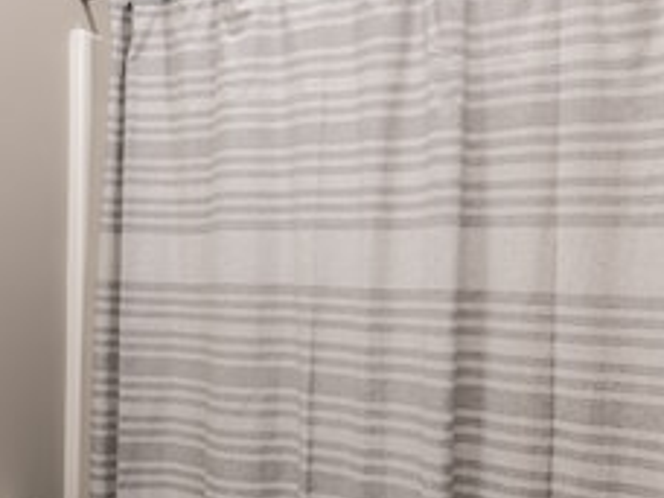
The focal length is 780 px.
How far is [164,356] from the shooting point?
1691 millimetres

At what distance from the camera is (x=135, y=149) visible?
5.65ft

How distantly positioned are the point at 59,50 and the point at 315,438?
1006mm

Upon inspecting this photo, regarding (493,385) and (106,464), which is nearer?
(493,385)

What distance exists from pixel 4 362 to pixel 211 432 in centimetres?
46

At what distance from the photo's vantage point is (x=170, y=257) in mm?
1692

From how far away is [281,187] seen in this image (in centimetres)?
161

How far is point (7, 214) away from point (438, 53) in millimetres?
883

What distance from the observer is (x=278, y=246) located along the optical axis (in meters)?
1.62

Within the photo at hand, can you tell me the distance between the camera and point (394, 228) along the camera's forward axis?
152 cm

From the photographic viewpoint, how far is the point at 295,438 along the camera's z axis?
160 cm

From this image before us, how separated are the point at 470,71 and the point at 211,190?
0.55 m

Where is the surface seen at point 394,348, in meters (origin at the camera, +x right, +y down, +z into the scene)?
(0.09, 0.18, 1.51)

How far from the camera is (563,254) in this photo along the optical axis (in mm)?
1414

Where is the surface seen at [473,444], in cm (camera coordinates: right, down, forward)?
(22, 34, 147)

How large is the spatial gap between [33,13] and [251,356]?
2.88 ft

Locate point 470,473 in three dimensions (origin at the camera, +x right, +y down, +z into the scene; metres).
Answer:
(0.21, 0.39, 1.48)

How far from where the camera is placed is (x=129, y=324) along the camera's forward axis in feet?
5.61

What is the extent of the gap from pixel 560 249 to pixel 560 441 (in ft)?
1.02
